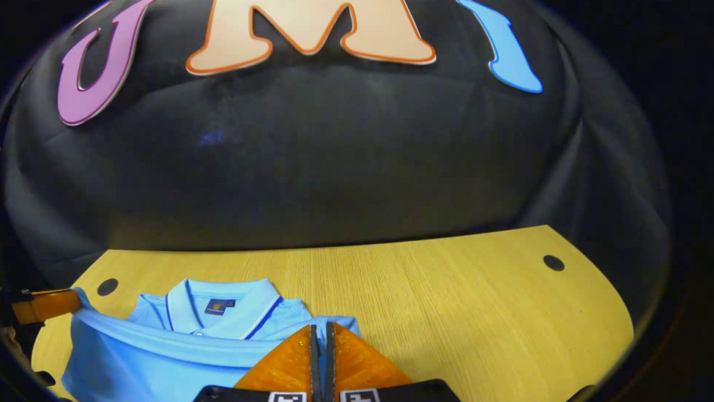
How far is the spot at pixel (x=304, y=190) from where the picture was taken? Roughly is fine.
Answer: Approximately 13 in
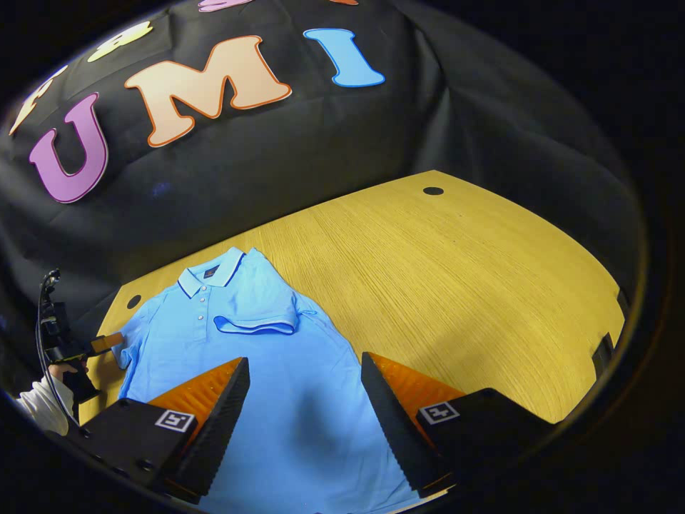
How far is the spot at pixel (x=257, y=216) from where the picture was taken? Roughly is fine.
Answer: Approximately 21 in
